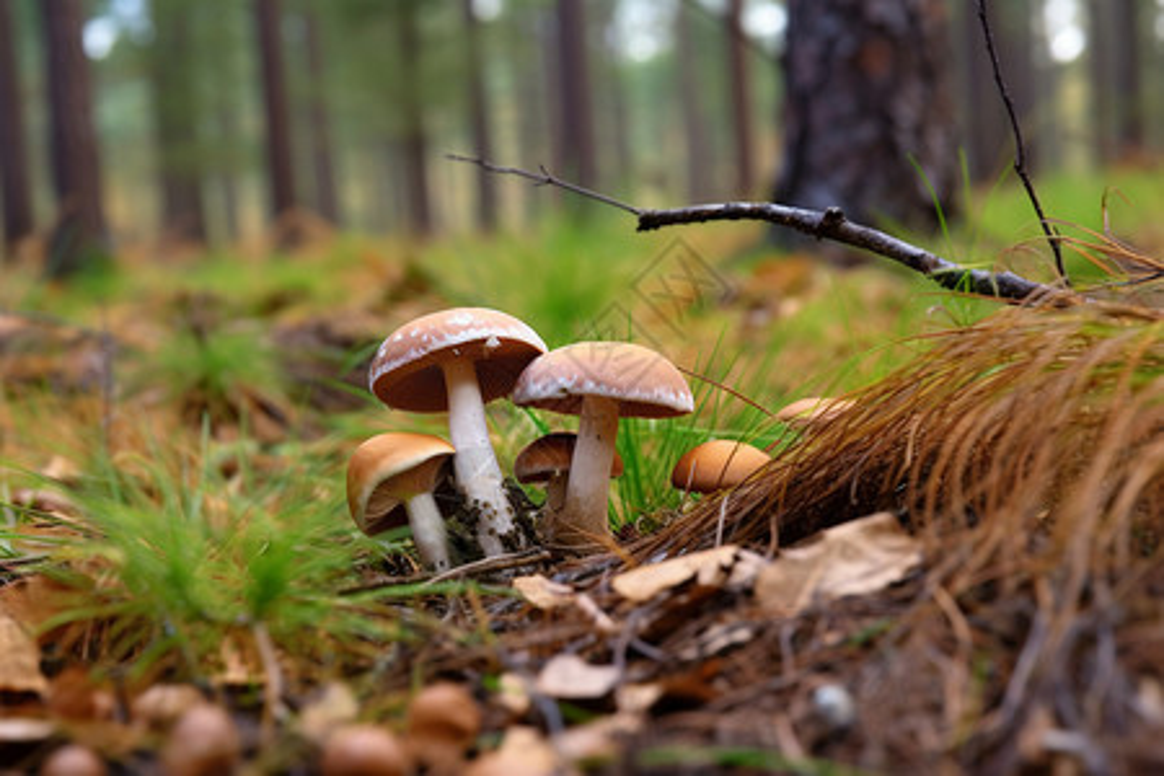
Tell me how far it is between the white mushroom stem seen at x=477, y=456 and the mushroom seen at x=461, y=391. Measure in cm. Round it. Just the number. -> 3
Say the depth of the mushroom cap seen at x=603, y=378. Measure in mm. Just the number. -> 525
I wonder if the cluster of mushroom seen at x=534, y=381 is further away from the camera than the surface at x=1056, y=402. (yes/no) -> Yes.
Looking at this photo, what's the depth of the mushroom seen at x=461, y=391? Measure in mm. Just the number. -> 583
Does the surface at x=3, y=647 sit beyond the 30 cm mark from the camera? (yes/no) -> Yes.
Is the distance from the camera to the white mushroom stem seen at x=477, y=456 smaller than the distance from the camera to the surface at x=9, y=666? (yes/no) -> No.
